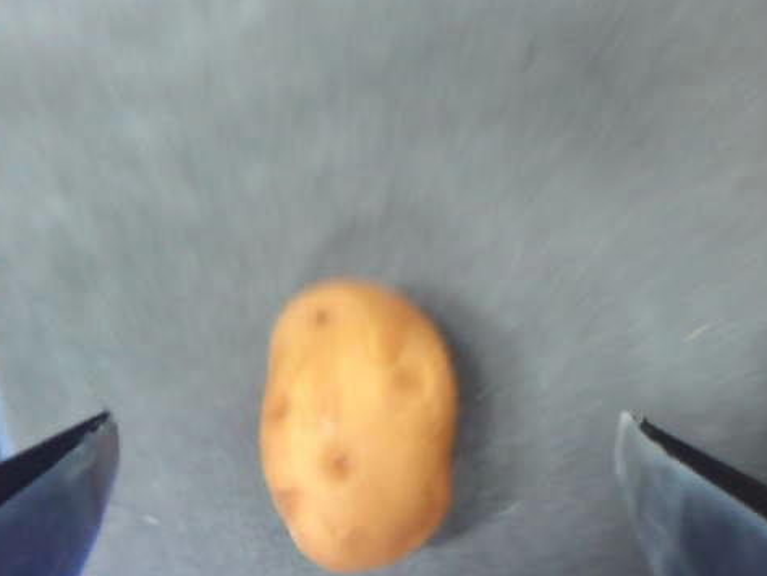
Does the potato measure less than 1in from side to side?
No.
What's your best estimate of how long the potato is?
3.5in.
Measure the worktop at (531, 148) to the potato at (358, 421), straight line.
5.4in.
